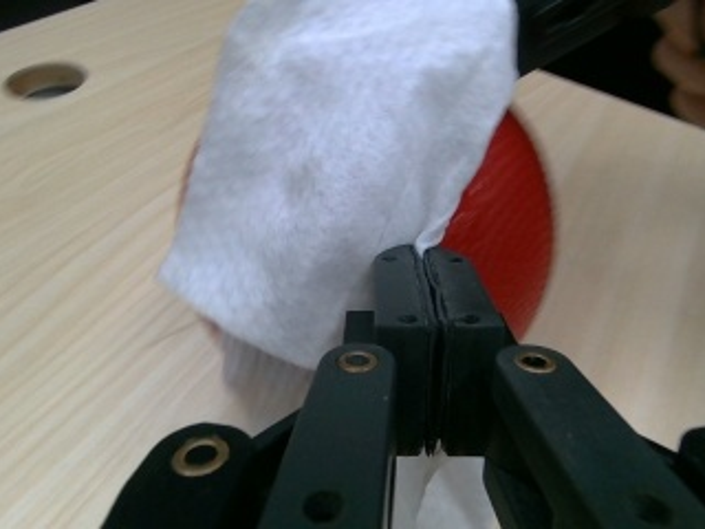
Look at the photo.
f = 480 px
Q: what depth is the spot at pixel (261, 135) at
Give it in centimeters. Round it.
A: about 10 centimetres
Q: i need the depth for the spot at pixel (100, 120)
Give it in centimeters. Round it.
A: about 31 centimetres
Q: which is nearer, the spot at pixel (373, 133) or the spot at pixel (657, 274)
A: the spot at pixel (373, 133)
Q: The spot at pixel (142, 29) is how far from the camera (centimeters)? Round it.
A: about 39 centimetres
Q: What depth does the camera see the spot at pixel (188, 316) at (centimeters)? Round it.
A: about 22 centimetres
Q: Give me the depth of the spot at pixel (666, 322). Give it in centimeters. Round it.
A: about 22 centimetres
